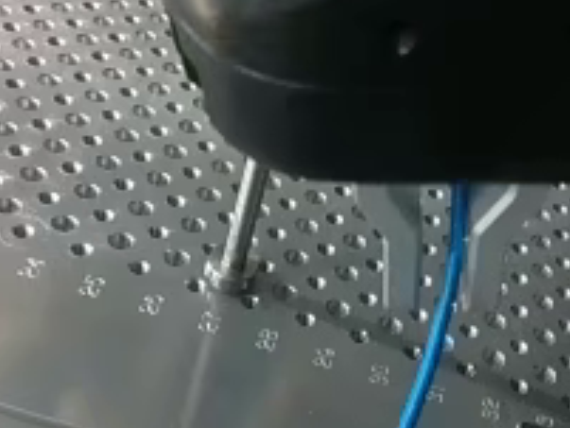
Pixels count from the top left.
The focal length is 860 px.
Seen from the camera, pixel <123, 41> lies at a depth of 0.42 metres.
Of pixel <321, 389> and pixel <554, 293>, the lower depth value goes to pixel <321, 389>.
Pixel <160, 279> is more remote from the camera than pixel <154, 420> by 0.04 metres.
